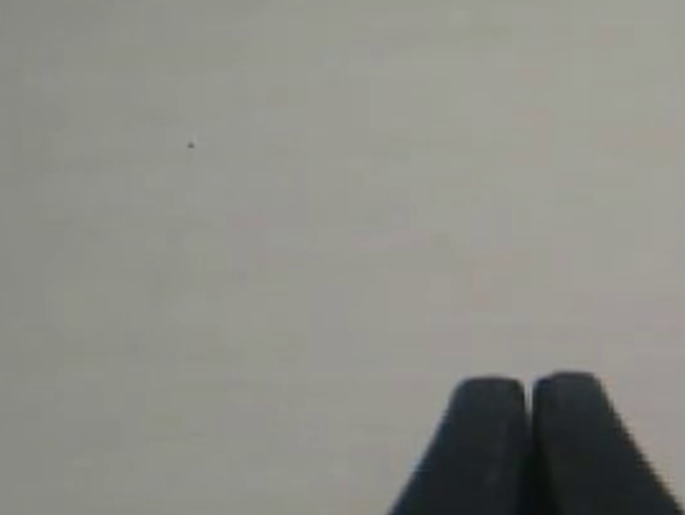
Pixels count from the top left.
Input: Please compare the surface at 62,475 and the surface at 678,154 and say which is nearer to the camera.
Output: The surface at 62,475, by the look of it.
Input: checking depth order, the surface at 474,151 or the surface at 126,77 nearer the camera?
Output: The surface at 474,151.
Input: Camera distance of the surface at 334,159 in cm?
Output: 47.8 centimetres, roughly.
